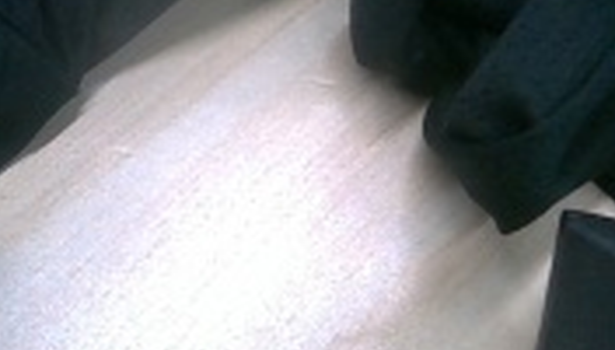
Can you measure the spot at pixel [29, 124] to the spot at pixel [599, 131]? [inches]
approx. 3.0 in

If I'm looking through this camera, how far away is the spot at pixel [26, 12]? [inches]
approx. 4.0 in

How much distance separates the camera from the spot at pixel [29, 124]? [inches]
approx. 4.1 in

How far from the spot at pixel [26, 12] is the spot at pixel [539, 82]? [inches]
approx. 2.7 in

